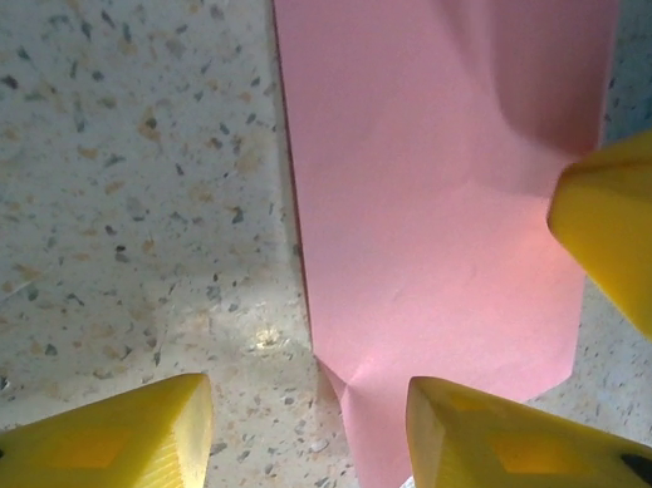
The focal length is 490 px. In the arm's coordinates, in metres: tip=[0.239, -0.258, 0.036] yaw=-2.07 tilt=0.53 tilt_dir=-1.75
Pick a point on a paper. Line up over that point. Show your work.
Paper: at (445, 48)
Where the gripper would land: (256, 340)
Offset right in the picture ≈ 0.050 m
Offset up in the picture ≈ 0.065 m
Picture right, in the arm's axes = (cos(yaw), sin(yaw)) = (cos(-2.07), sin(-2.07)) = (-0.479, -0.878)
Picture up, in the arm's axes = (-sin(yaw), cos(yaw)) = (0.878, -0.479)
Move = offset right · picture right + offset up · picture up = 0.050 · (-0.479, -0.878) + 0.065 · (0.878, -0.479) = (0.033, -0.075) m
New position = tip + move = (0.239, -0.258) + (0.033, -0.075) = (0.272, -0.333) m
Distance to move = √(0.033² + (-0.075)²) = 0.082 m
Already lined up (within 0.02 m)? 0.082 ≥ 0.02, so no
